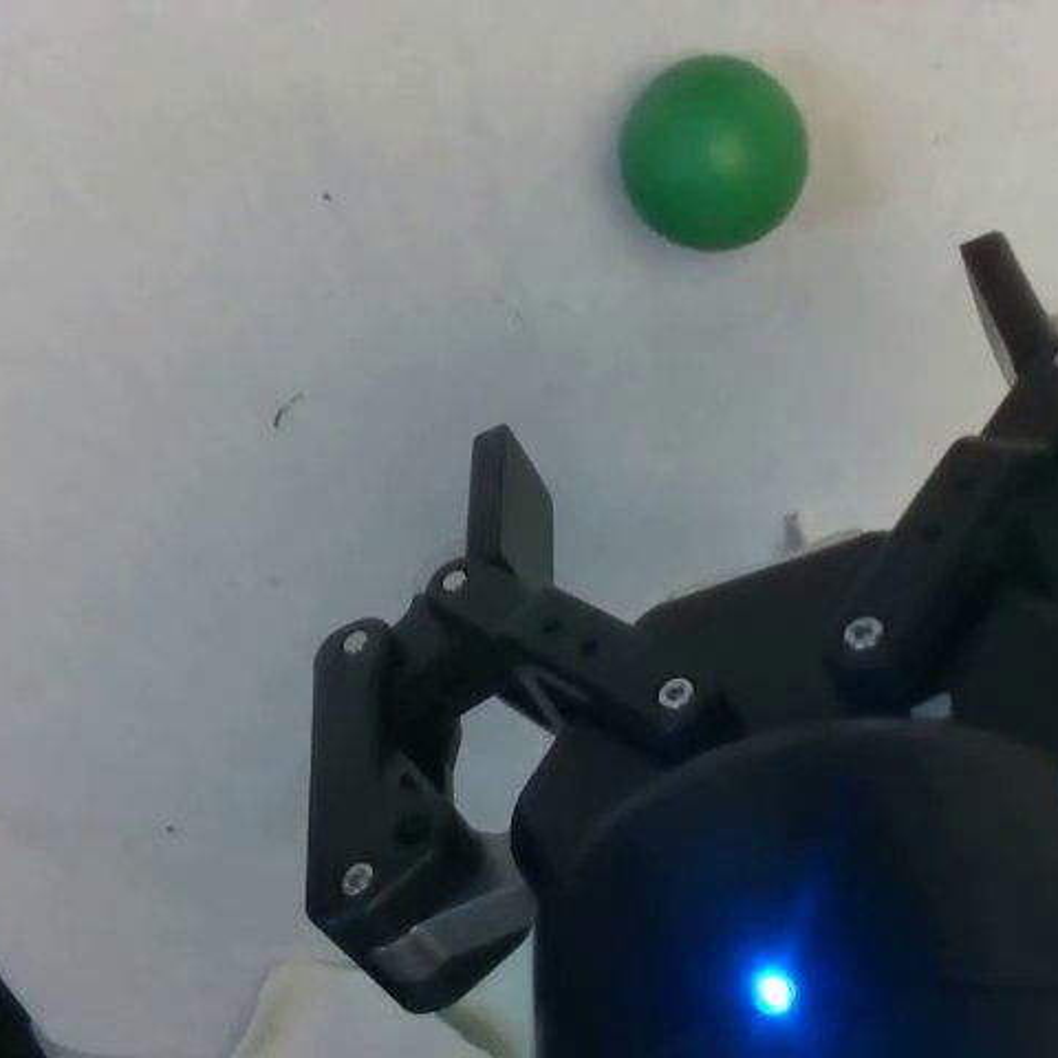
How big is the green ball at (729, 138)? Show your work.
Physical span ~ 4.2 cm
Edges: (646, 223), (781, 87)
Span in the image = sqrt((781 - 646)**2 + (223 - 87)**2) = 192 px
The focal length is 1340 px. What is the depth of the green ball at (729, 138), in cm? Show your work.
Depth = focal length * physical span / span in the image = 1340 * 4.2 / 192 = 29.3 cm
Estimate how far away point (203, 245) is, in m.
0.365
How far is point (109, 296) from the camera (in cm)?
37.8
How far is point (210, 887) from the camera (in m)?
0.551
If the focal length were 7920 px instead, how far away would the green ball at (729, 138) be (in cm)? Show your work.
Depth = focal length * physical span / span in the image = 7920 * 4.2 / 192 = 173.2 cm
